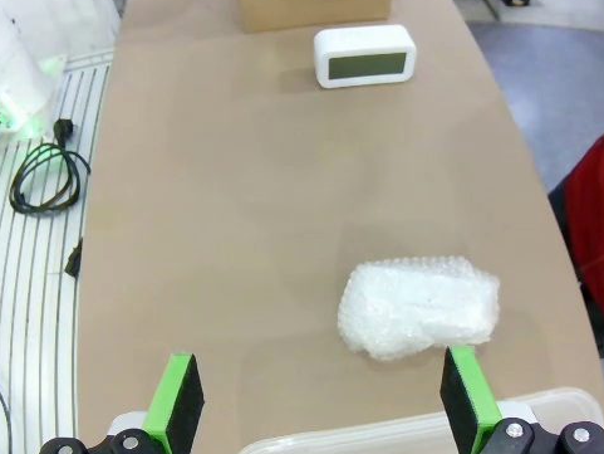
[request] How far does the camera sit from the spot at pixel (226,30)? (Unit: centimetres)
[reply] The camera is 70.2 centimetres from the spot at pixel (226,30).
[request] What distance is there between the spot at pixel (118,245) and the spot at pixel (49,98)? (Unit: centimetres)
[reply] Just about 50.8 centimetres.
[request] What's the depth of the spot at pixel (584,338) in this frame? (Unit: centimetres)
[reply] Close to 45.1 centimetres.
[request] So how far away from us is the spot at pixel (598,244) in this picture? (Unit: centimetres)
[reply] Around 59.3 centimetres.
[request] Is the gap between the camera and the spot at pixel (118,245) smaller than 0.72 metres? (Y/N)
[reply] Y
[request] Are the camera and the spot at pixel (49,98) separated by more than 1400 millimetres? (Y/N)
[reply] N
